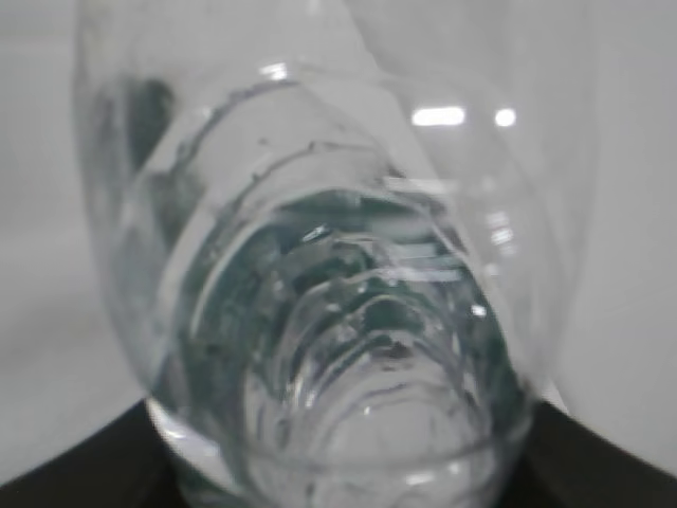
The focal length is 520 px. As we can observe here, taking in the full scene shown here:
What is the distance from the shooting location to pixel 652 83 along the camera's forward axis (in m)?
0.388

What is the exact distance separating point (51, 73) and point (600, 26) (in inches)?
14.71

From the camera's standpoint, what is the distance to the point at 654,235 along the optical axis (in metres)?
0.422

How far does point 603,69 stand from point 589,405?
1.002 feet

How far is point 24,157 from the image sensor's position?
222 mm

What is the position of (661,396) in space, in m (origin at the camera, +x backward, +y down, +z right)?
(-0.455, 0.140, 0.279)

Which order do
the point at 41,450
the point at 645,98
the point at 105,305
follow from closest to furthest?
1. the point at 41,450
2. the point at 105,305
3. the point at 645,98

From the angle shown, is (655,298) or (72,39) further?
(655,298)

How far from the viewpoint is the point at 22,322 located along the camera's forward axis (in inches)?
7.69

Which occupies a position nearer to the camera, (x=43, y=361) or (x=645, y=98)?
(x=43, y=361)

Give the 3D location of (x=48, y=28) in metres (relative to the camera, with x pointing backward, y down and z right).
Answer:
(-0.258, -0.102, -0.144)

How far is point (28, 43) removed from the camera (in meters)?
0.247

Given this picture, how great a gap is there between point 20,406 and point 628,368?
468 mm

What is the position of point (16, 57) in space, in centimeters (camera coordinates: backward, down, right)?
(-23.9, -8.1, -14.8)

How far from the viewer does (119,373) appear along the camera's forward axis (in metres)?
0.213

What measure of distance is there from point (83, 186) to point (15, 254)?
0.164 feet

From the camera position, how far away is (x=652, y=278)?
43.4 cm

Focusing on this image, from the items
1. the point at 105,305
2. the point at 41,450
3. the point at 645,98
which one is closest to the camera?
the point at 41,450

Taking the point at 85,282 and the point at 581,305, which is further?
the point at 581,305

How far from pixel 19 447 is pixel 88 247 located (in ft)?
0.270

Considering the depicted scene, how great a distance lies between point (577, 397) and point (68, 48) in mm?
500

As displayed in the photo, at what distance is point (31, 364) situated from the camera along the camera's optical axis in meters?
0.192

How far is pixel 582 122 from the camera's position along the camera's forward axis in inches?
16.24
